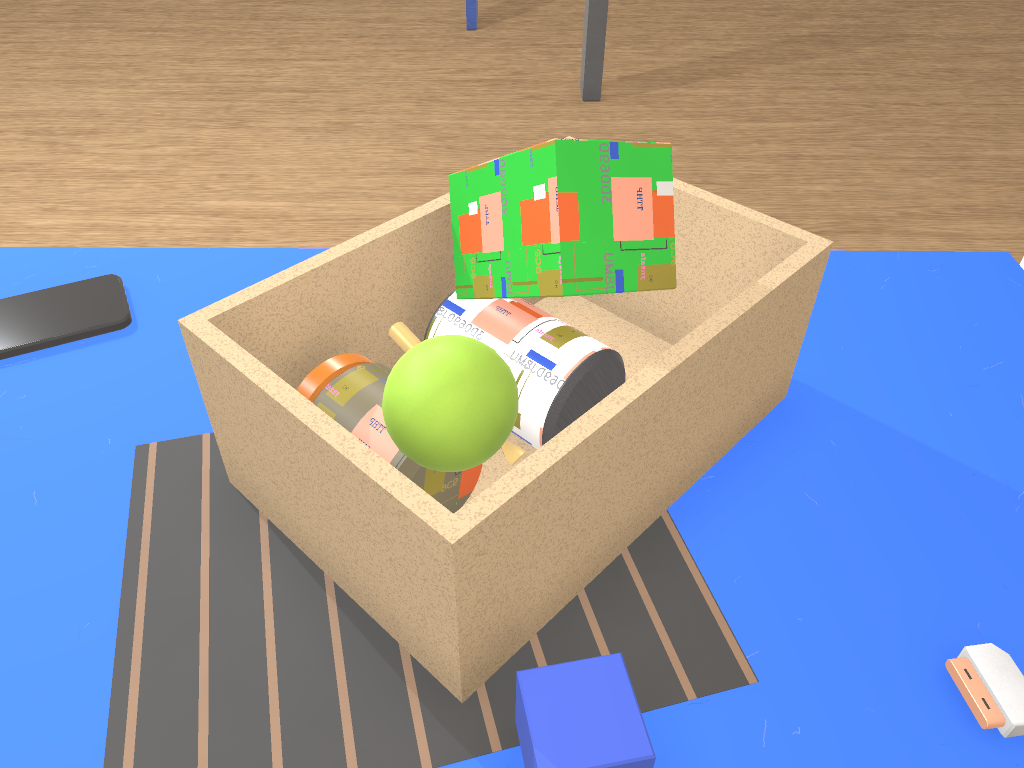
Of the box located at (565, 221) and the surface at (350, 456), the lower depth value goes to the surface at (350, 456).
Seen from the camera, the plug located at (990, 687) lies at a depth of 38.2 cm.
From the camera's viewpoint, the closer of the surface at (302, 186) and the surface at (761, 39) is the surface at (302, 186).
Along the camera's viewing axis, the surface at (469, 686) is 38.3 cm out.
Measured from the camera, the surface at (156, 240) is 183.9 cm away.
